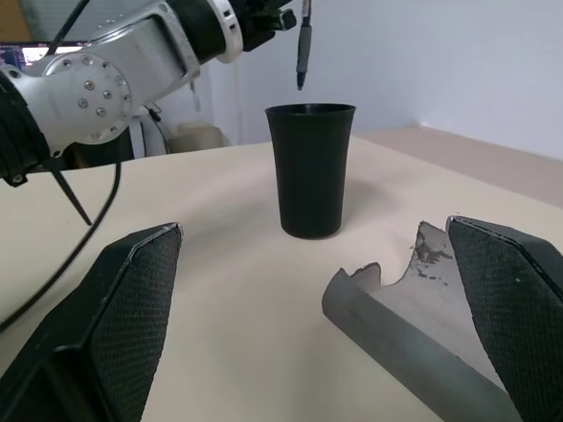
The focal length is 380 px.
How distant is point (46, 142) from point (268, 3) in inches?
7.04

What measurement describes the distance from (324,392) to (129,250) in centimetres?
17.0

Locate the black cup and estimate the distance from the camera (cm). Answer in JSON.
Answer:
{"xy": [310, 167], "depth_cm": 33.5}

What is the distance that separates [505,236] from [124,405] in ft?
0.267

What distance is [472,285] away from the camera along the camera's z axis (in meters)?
0.089

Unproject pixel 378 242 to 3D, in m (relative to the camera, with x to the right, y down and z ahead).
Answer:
(0.091, 0.030, 0.358)

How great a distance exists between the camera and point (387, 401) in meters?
0.200

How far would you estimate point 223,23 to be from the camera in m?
0.262

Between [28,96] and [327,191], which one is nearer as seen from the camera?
[28,96]

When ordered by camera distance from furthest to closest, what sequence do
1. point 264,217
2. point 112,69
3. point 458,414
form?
point 264,217 → point 112,69 → point 458,414

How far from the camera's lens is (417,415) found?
19.1cm

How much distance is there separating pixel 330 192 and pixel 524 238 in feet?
0.914

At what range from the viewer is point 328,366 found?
223mm

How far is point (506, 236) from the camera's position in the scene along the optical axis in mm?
80

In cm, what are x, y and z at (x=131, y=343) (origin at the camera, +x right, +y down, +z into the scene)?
(-2.7, 2.4, 6.8)

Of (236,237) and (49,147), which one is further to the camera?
(236,237)

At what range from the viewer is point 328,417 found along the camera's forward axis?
19.2cm

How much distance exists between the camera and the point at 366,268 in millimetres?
281
